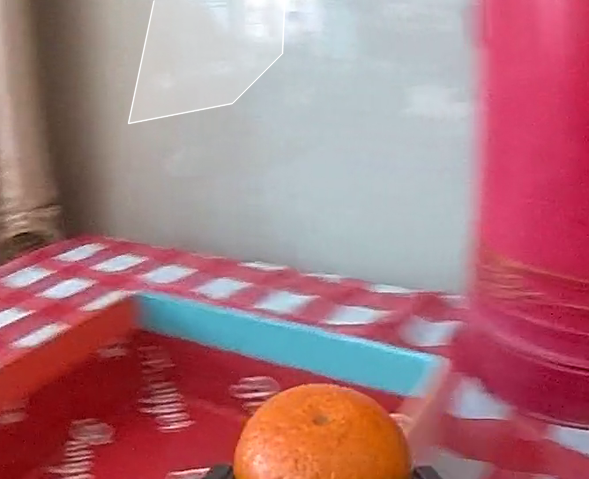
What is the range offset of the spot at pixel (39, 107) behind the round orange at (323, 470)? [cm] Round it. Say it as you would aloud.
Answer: Fifty centimetres
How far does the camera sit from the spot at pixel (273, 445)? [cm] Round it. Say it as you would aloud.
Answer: Eleven centimetres
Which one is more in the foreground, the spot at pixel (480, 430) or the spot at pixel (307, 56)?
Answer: The spot at pixel (480, 430)
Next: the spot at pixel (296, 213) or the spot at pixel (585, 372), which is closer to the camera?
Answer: The spot at pixel (585, 372)
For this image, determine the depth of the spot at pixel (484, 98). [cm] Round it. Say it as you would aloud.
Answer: Thirty-one centimetres
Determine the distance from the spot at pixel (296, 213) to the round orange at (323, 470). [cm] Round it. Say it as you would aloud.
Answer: Forty-two centimetres
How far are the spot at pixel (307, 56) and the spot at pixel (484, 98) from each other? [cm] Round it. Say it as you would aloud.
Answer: Twenty-one centimetres
